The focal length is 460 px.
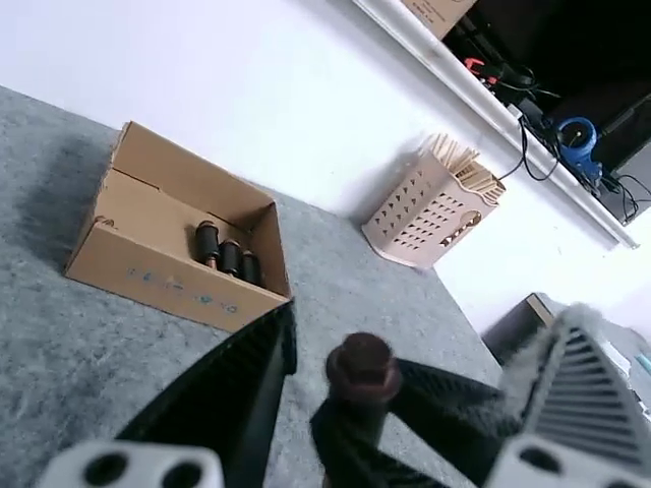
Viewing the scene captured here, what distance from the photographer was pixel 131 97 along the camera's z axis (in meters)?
0.451

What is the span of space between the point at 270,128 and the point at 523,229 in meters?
0.573

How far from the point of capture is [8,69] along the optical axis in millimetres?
390

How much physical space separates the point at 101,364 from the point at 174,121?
0.299 metres

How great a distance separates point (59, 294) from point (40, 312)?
19mm

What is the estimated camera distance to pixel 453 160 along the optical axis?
27.33 inches

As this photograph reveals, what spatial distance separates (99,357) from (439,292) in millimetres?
551

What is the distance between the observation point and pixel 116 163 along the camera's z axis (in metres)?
0.405

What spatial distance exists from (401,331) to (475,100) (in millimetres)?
332

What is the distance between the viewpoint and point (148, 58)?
1.421ft

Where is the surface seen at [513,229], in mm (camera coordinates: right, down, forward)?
(358, -26, 871)

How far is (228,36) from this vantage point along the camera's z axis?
0.450 metres

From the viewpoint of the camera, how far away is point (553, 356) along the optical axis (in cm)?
15.3

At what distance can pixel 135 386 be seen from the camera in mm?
270

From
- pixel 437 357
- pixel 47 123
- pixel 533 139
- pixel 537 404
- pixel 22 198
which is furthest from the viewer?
pixel 533 139

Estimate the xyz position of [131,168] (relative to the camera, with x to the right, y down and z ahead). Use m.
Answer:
(-0.171, -0.067, 0.410)

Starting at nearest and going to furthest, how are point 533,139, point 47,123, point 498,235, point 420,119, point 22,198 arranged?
point 22,198
point 47,123
point 420,119
point 533,139
point 498,235

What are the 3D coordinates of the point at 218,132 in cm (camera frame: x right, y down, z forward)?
(-11.9, -12.4, 51.7)

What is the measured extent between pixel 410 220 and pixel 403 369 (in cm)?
53.2

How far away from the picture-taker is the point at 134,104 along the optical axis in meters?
0.457

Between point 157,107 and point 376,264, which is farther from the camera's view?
point 376,264

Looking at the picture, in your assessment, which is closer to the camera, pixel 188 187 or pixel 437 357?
pixel 188 187

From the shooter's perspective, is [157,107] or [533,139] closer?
[157,107]
